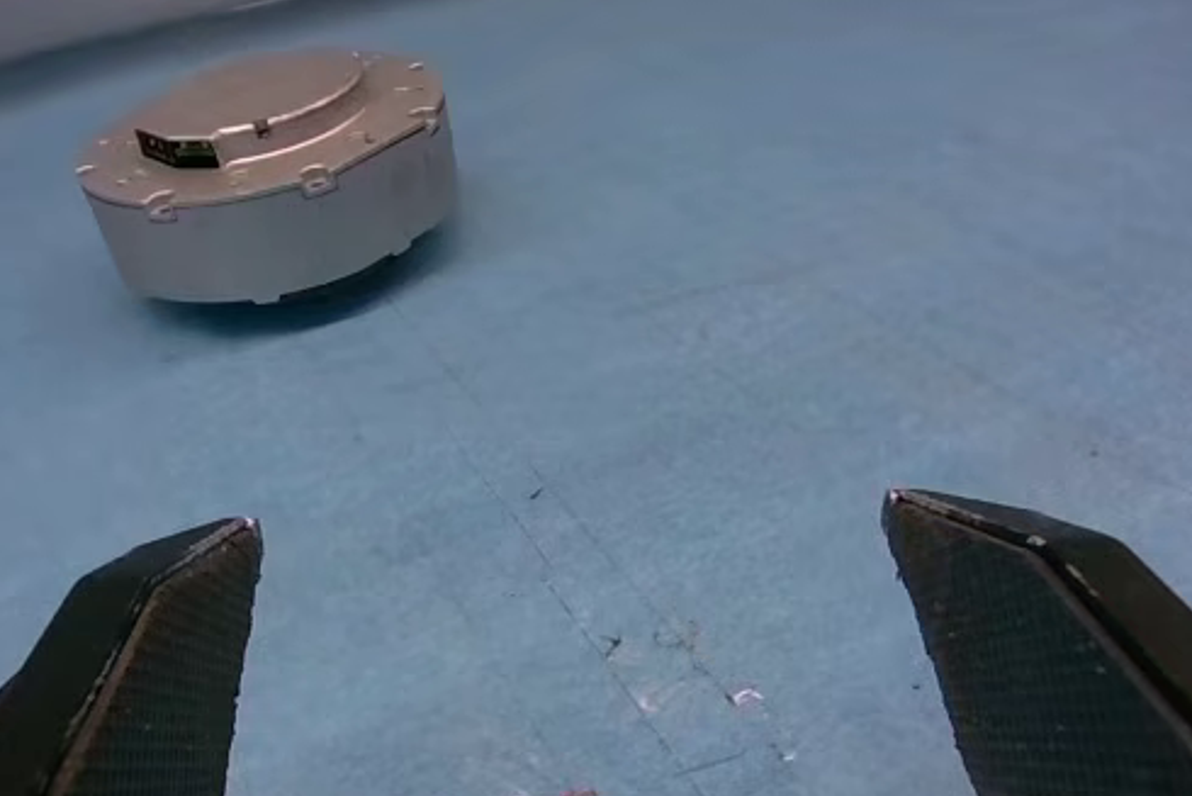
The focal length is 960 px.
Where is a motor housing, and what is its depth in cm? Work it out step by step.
Position in the image: (268, 176)
Opposite edges: (102, 231), (448, 116)
Apparent span = sqrt((448 - 102)**2 + (231 - 116)**2) = 365 px
Physical span ~ 9.7 cm
Depth = focal length * physical span / apparent span = 960 * 9.7 / 365 = 25.5 cm
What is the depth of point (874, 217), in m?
0.268
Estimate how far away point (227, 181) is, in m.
0.240
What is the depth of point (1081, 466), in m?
0.185
